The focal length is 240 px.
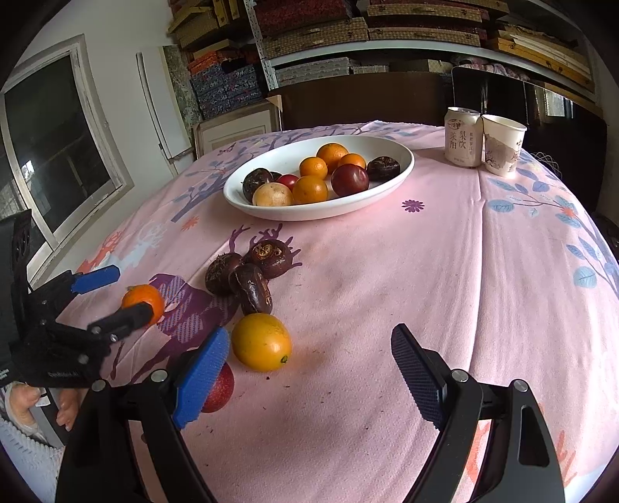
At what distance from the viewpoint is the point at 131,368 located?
15.5 centimetres

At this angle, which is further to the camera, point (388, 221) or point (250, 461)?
point (388, 221)

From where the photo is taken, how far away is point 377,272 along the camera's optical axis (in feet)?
0.606

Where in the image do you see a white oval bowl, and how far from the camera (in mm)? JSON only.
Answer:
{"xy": [391, 147], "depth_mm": 309}

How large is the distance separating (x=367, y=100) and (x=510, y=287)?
3.612ft

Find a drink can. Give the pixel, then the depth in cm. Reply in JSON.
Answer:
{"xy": [463, 136], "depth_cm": 25.6}

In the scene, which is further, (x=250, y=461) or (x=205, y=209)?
(x=205, y=209)

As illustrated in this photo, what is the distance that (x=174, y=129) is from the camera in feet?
3.817

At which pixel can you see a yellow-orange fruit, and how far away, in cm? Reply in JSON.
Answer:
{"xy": [261, 341], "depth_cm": 12.8}

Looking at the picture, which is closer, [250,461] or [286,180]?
[250,461]

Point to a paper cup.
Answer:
(503, 145)

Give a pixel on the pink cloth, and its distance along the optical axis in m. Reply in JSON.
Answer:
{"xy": [426, 271], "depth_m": 0.174}

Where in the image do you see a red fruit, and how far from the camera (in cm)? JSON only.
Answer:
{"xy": [221, 389], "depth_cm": 11.6}

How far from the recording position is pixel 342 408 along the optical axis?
117 millimetres

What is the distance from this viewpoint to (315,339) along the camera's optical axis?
6.07 inches

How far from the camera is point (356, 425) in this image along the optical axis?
0.350 ft

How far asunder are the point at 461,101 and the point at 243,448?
1.174 m

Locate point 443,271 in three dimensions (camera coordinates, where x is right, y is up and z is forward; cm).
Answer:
(10.5, -0.6, 16.9)

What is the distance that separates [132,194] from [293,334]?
55.10 inches

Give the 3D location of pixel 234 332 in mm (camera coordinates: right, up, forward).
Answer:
(-46, -41, 135)

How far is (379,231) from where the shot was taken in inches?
8.65

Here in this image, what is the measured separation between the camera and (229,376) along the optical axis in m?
0.127

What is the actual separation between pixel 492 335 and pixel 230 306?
0.201 meters
